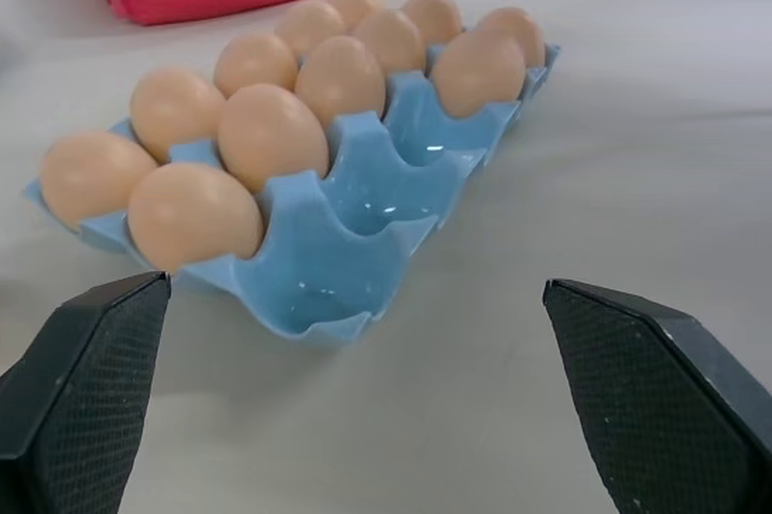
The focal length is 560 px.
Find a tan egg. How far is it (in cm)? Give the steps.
Location: (91, 171)
Edges: (58, 217), (119, 136)
Size in pixels = sqrt((119 - 58)**2 + (217 - 136)**2) = 101 px
Real size ~ 3.5 cm
Distance = focal length * real size / size in pixels = 560 * 3.5 / 101 = 19.4 cm
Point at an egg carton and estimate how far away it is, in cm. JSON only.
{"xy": [345, 232], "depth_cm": 18.0}
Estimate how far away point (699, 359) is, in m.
0.067
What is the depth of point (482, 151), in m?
0.199
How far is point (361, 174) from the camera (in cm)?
20.4
